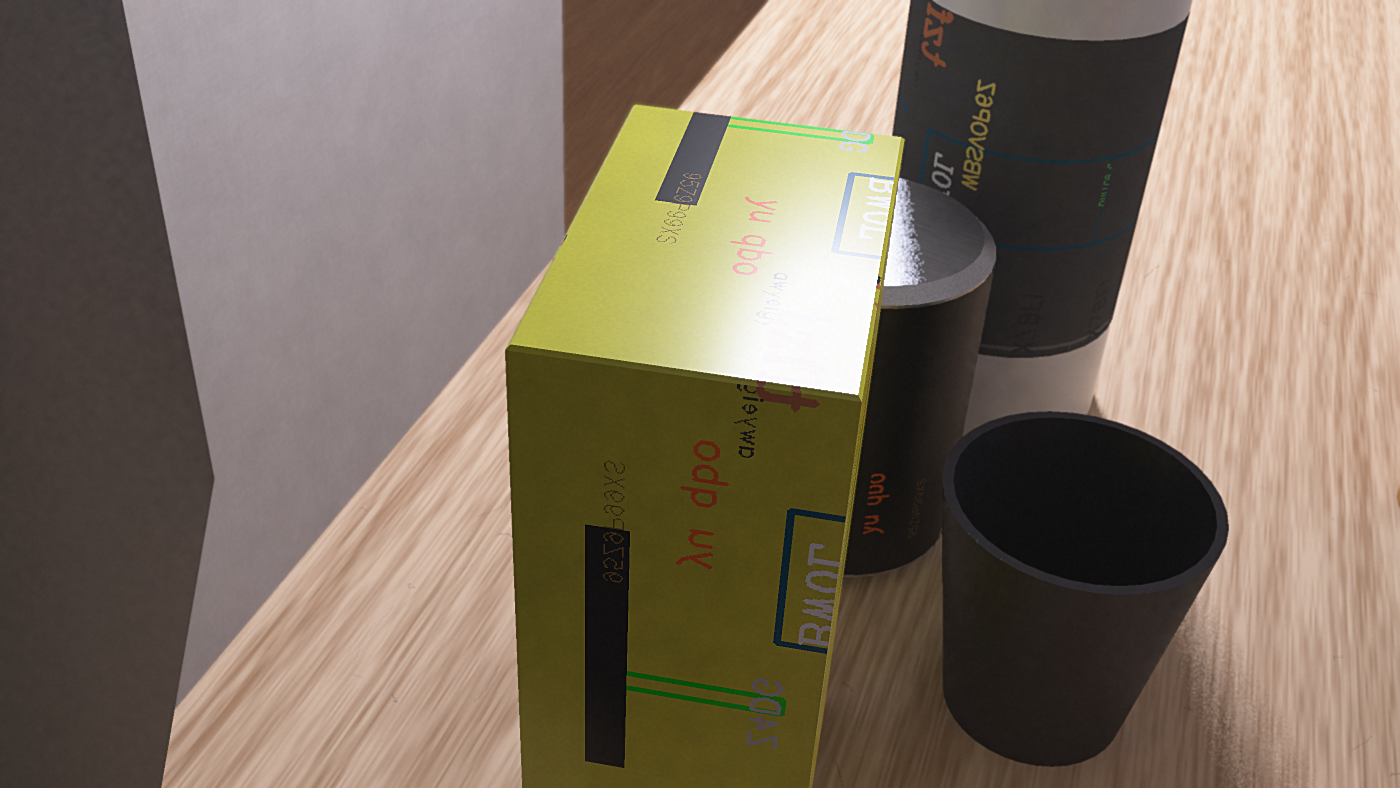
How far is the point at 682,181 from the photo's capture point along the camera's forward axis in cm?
29.9

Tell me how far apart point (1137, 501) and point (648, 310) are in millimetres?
209

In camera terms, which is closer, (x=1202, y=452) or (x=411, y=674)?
(x=411, y=674)

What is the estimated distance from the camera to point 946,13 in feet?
1.482

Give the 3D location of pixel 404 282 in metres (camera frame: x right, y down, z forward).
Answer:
(-0.223, -0.084, 1.107)

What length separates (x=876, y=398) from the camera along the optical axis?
16.61 inches

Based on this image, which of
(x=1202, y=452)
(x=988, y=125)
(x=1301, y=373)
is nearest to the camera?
(x=988, y=125)

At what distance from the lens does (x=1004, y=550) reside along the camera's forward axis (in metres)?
0.432

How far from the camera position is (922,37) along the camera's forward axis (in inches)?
18.35

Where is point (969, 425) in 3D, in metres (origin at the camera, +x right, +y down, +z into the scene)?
(0.096, 0.011, 0.522)

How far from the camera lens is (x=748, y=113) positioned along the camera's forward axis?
0.743m

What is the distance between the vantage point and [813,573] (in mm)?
265

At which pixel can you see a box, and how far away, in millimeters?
(694, 451), 254 millimeters

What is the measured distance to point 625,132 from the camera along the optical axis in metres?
0.316

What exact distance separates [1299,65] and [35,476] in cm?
77.0

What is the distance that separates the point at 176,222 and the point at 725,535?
0.639m

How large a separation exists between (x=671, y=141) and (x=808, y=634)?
4.32 inches

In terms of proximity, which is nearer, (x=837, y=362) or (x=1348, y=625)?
(x=837, y=362)
